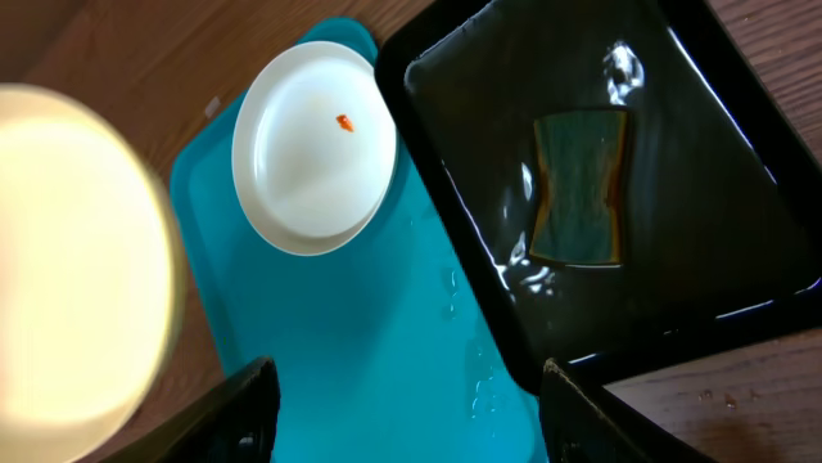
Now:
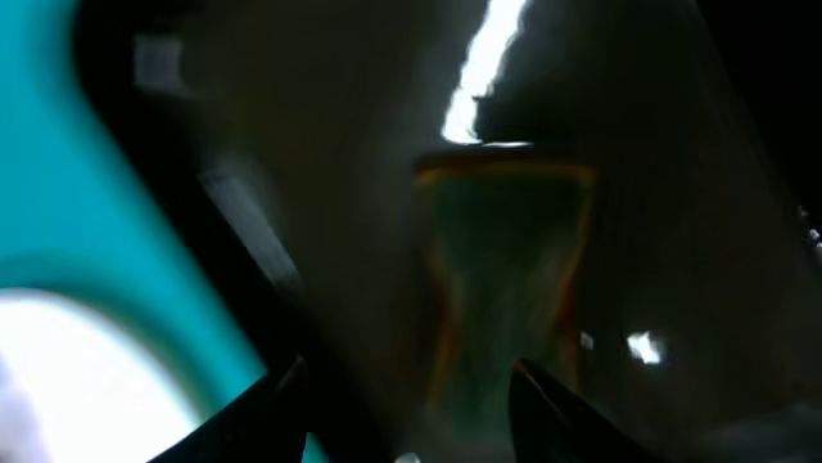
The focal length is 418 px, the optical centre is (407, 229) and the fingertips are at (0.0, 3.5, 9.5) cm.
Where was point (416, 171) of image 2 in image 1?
[532, 120]
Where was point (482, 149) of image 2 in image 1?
[569, 109]
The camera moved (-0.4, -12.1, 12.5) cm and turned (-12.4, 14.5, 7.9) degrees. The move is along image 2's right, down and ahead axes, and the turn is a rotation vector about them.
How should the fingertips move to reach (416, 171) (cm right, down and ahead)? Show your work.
Match in image 1: (532, 120)
Lens distortion: small
Without the rotation = (532, 120) rotated by (12.4, -14.5, -7.9) degrees = (405, 12)
Disparity in y = 12 - 171 = -159 px
Pixels from centre = 12 - 229 = -217 px
Depth = (focal length · move down - pixels from centre · move ahead) / disparity = (418 · (-12.1) - (-217) · 12.5) / (-159) = (-5057.8 - (-2712.5)) / (-159) = -2345.3 / (-159) = 14.8 cm
Right of the camera = (x - centre x) · depth / focal length = (416 - 407) · 14.8 / 418 = 0.3 cm
Down from the camera = (y - centre y) · depth / focal length = (171 - 229) · 14.8 / 418 = -2.1 cm
Offset = (right, down, depth) - fingertips = (0.3, -2.1, 14.8) - (0.0, 3.5, 9.5) = (0.3, -5.6, 5.3) cm
Between the fingers? no
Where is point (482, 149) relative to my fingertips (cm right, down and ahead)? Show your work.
Match in image 1: (569, 109)
Lens distortion: small
Without the rotation = (569, 109) rotated by (12.4, -14.5, -7.9) degrees = (441, -2)
Disparity in y = -2 - 149 = -151 px
Pixels from centre = -2 - 229 = -231 px
Depth = (focal length · move down - pixels from centre · move ahead) / disparity = (418 · (-12.1) - (-231) · 12.5) / (-151) = (-5057.8 - (-2887.5)) / (-151) = -2170.3 / (-151) = 14.4 cm
Right of the camera = (x - centre x) · depth / focal length = (482 - 407) · 14.4 / 418 = 2.6 cm
Down from the camera = (y - centre y) · depth / focal length = (149 - 229) · 14.4 / 418 = -2.8 cm
Offset = (right, down, depth) - fingertips = (2.6, -2.8, 14.4) - (0.0, 3.5, 9.5) = (2.6, -6.3, 4.9) cm
Between the fingers? no
